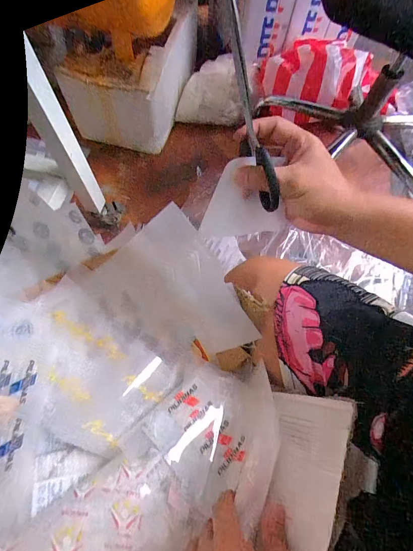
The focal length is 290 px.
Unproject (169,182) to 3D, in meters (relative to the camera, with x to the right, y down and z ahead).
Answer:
(-0.128, -0.323, 1.005)

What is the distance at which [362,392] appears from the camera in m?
0.34

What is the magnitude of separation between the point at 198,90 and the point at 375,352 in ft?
3.23

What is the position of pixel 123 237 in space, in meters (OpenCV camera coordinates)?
(-0.111, -0.051, 0.391)

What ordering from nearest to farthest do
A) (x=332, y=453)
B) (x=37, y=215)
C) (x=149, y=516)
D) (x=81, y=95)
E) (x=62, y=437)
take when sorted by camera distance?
(x=332, y=453) → (x=149, y=516) → (x=62, y=437) → (x=37, y=215) → (x=81, y=95)

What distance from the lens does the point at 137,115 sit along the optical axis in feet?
2.59

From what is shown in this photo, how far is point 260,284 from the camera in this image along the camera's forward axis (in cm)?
40.7

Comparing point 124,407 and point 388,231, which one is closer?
point 388,231

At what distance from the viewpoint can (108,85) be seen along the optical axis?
0.72 meters

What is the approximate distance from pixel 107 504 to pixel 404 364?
35.5 cm

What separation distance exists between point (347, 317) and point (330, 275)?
0.07m

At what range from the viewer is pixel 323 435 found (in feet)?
0.97

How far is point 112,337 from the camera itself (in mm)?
439

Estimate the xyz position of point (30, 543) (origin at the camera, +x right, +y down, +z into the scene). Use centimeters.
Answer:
(-16.6, 25.1, 28.2)

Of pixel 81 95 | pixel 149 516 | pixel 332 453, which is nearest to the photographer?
pixel 332 453

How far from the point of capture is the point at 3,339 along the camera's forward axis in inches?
15.82

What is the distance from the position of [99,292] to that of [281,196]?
303 mm

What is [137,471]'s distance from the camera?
34.2cm

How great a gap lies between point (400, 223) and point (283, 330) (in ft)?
0.59

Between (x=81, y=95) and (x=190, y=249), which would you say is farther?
(x=81, y=95)

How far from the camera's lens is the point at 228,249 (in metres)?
0.33

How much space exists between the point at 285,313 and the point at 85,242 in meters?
0.29

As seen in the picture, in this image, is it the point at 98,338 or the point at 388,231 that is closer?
the point at 388,231
